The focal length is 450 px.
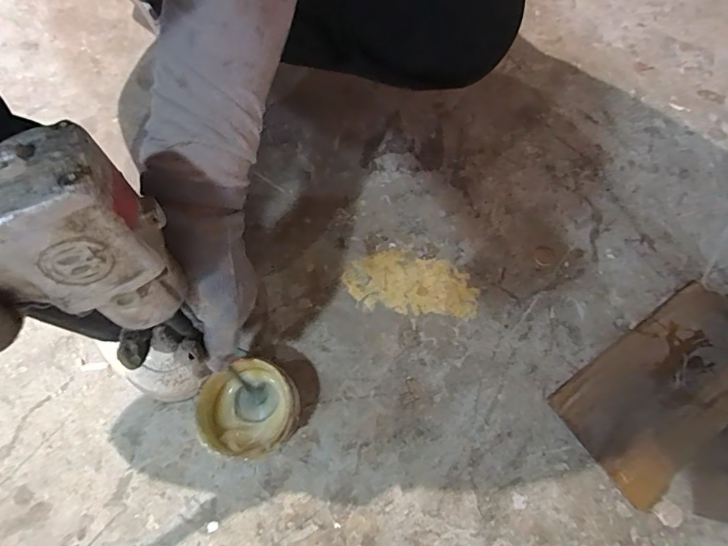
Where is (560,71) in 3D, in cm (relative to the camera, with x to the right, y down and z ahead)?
(24.1, -24.7, 54.9)

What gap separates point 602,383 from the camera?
1.385ft

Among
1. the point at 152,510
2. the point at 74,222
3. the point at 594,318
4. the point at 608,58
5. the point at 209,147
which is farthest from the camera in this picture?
the point at 608,58

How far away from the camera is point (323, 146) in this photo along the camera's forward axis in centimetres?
50.9

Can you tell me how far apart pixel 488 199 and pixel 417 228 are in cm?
8.7

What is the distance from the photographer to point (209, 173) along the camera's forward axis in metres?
0.255

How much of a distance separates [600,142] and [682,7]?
10.31 inches

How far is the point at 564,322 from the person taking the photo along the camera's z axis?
0.446 meters

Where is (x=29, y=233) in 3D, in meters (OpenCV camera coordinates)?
(-0.125, -0.015, 0.168)

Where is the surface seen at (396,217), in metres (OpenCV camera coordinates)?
(0.035, -0.060, 0.480)

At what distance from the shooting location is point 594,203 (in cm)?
48.8

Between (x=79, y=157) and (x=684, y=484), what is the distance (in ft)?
1.677

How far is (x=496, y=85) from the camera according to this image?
1.810 feet

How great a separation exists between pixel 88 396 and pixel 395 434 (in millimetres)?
289

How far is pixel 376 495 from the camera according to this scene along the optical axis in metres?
0.394

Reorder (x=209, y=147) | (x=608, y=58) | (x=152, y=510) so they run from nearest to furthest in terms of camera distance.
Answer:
1. (x=209, y=147)
2. (x=152, y=510)
3. (x=608, y=58)

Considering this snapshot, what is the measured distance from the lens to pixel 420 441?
40.7 centimetres

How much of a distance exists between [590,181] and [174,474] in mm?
514

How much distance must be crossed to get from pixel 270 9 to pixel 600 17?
0.519 meters

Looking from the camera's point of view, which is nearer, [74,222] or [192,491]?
[74,222]

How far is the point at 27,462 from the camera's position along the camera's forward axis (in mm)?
395

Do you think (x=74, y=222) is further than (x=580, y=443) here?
No

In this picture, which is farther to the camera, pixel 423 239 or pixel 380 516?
pixel 423 239
